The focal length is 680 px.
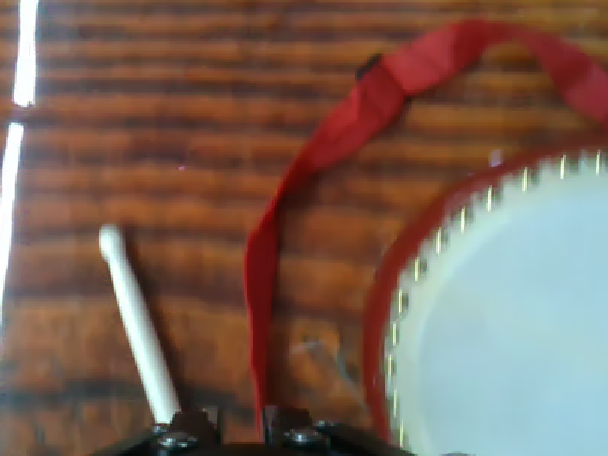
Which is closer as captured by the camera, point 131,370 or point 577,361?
point 577,361

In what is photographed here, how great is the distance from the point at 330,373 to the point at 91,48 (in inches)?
8.86

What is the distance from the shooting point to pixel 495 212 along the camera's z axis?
24.8 cm

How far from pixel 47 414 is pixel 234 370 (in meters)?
0.114

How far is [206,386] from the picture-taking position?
14.75 inches

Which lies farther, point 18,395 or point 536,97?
point 18,395

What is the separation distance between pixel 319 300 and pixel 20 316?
0.175 m

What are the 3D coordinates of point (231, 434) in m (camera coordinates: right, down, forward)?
(-0.040, 0.114, 0.374)

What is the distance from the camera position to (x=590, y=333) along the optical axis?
24.2 centimetres

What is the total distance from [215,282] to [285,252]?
0.139ft

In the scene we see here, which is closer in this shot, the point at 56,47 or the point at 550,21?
the point at 550,21

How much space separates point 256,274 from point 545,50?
185mm

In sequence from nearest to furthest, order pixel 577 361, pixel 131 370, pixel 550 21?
pixel 577 361
pixel 550 21
pixel 131 370

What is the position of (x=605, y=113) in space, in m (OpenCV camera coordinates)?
(0.148, -0.056, 0.351)

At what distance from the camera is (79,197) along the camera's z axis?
14.99 inches

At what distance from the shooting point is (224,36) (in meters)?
0.371

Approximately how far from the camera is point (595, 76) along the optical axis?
0.350m

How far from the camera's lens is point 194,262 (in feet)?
1.229

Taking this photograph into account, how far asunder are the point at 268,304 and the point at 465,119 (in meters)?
0.141

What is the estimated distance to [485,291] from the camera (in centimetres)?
24.6

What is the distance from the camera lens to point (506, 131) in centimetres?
35.8

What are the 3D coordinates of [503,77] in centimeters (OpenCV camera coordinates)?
(10.1, -7.7, 35.8)

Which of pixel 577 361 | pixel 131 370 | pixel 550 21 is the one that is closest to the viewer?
pixel 577 361
